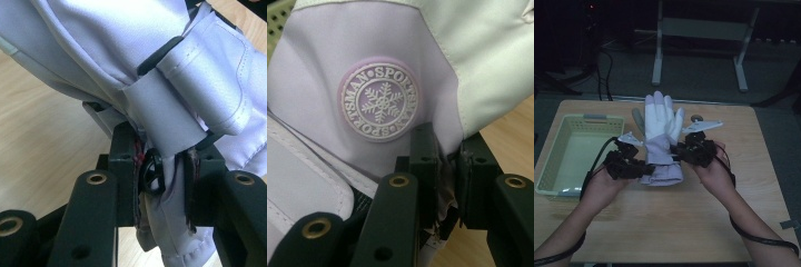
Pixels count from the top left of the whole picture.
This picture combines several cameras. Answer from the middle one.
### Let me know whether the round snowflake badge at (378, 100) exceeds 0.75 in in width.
Yes

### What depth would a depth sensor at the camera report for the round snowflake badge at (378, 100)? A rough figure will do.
Depth: 4 in.

